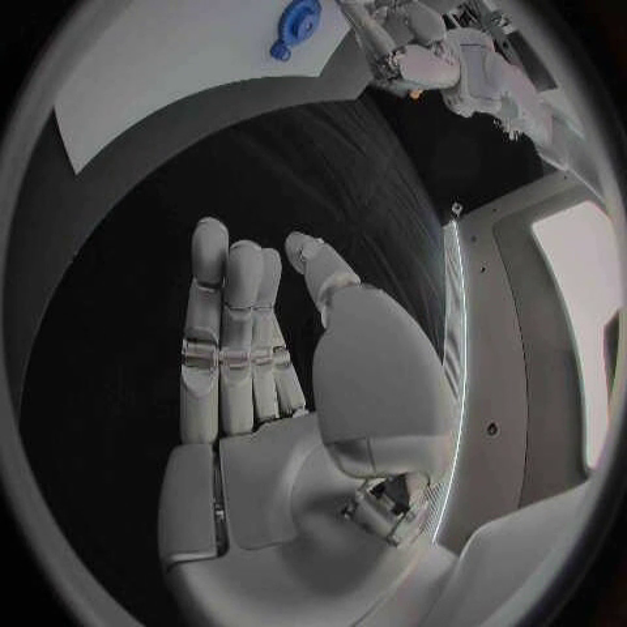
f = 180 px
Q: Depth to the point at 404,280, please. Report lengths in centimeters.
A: Approximately 116.4cm.
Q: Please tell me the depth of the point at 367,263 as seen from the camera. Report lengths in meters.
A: Looks like 0.912m.
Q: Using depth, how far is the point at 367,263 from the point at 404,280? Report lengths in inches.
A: roughly 17.9in
